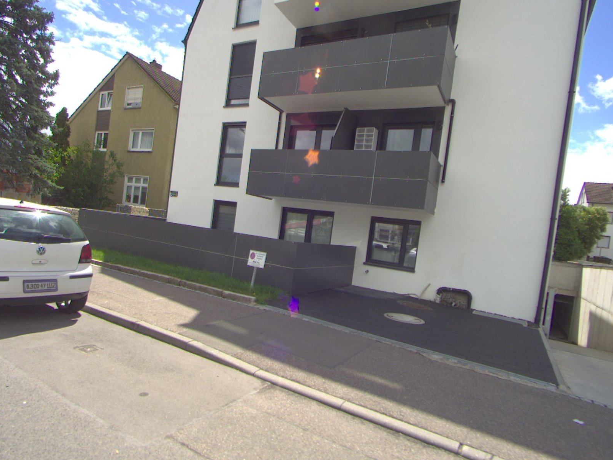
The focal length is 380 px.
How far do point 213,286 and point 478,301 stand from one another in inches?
261

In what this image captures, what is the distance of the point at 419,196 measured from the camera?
29.6 feet

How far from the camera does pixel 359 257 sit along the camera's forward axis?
11.3m

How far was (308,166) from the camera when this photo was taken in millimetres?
10482

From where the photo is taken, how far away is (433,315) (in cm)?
826

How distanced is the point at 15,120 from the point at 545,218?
20201 mm

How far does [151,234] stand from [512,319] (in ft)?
31.0

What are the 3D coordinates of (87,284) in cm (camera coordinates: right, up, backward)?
(-297, -71, -497)

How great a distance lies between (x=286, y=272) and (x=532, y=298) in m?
5.93

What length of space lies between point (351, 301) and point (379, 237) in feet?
11.0

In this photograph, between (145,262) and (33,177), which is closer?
(145,262)

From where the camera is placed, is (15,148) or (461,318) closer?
(461,318)

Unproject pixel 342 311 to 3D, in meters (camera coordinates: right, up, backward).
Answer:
(0.69, -1.52, -7.31)

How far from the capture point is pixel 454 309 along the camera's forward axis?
30.7 ft

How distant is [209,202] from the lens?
14120 millimetres

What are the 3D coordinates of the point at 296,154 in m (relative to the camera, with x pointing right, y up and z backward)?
(-0.30, 2.03, -10.67)

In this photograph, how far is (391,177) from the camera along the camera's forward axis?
935cm

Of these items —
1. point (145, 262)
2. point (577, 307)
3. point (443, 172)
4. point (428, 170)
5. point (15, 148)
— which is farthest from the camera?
point (577, 307)

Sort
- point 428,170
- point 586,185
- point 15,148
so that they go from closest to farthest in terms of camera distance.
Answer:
point 428,170, point 15,148, point 586,185

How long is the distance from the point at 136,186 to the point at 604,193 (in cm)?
5105

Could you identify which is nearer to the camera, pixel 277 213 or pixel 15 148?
pixel 277 213

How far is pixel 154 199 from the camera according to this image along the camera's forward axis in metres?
22.2

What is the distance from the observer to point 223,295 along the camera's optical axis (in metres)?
7.13
